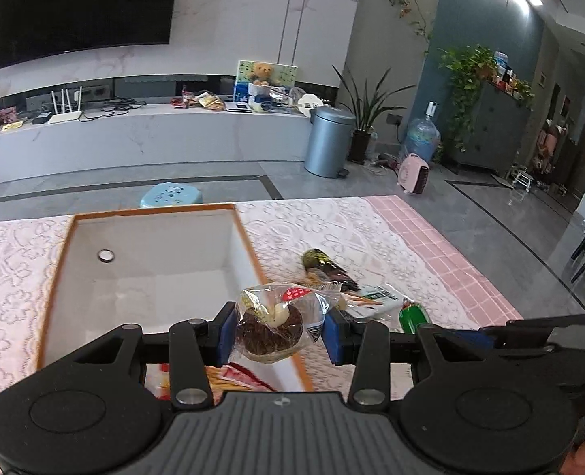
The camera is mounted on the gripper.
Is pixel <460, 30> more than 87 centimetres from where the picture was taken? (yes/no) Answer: yes
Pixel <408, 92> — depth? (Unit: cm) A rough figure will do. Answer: 222
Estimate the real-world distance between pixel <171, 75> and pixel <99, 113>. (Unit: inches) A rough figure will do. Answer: 20
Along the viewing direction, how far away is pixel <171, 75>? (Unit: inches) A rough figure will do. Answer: 61
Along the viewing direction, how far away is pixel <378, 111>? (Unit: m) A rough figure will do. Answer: 1.90
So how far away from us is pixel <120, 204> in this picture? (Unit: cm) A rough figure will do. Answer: 124
